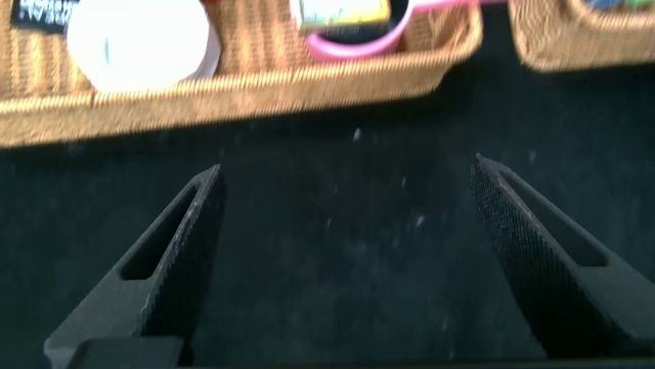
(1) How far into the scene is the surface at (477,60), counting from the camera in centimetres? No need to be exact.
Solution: 30
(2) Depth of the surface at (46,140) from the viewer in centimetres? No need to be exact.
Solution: 27
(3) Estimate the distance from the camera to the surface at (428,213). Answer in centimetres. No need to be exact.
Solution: 28
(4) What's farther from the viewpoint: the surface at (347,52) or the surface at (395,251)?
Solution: surface at (395,251)
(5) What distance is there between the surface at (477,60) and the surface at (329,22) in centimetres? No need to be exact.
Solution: 16
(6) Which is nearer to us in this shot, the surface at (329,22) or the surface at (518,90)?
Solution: surface at (329,22)
